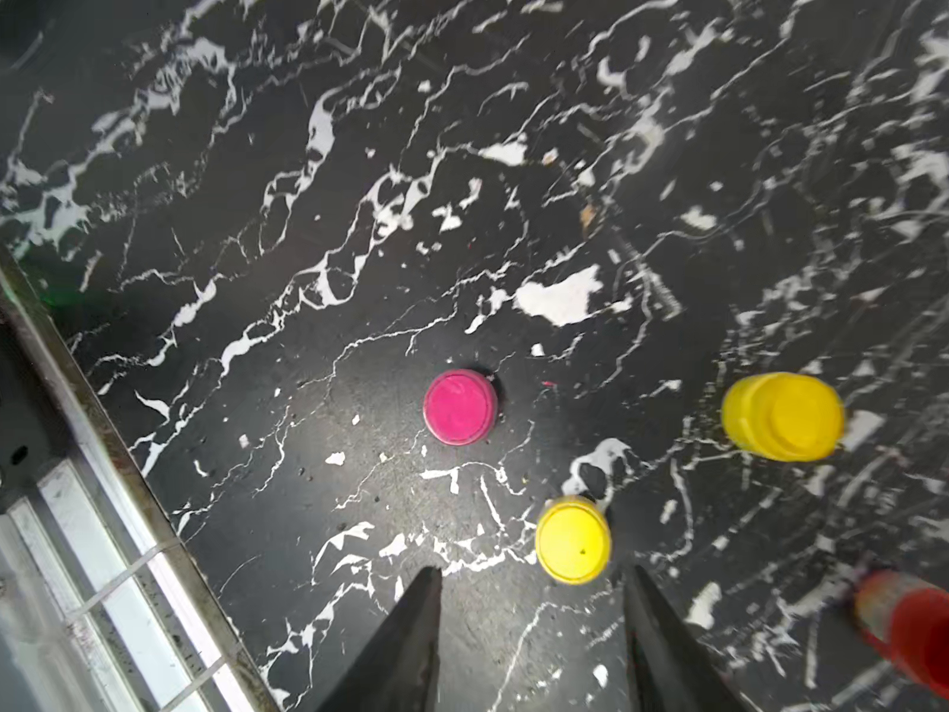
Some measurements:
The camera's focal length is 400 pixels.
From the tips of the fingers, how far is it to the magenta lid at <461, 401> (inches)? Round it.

4 inches

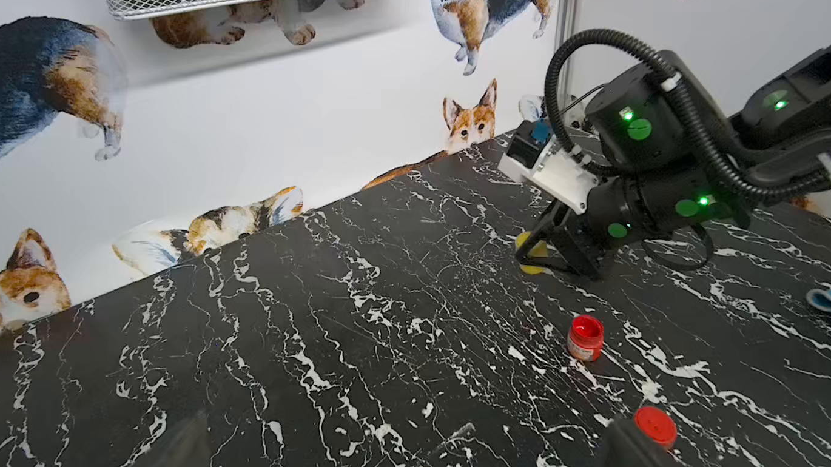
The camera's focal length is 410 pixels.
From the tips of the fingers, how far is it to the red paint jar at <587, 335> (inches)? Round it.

15 inches

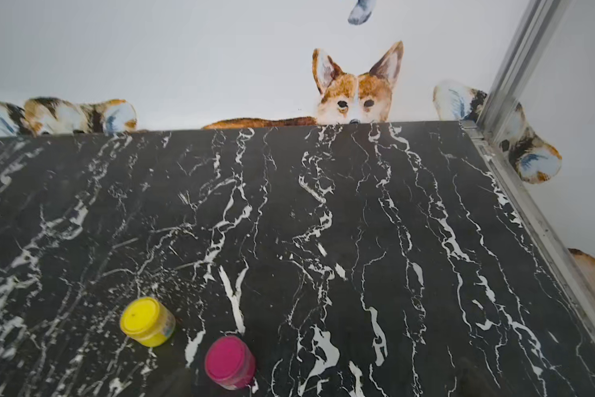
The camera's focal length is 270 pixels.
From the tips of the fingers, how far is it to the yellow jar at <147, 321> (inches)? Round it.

8 inches

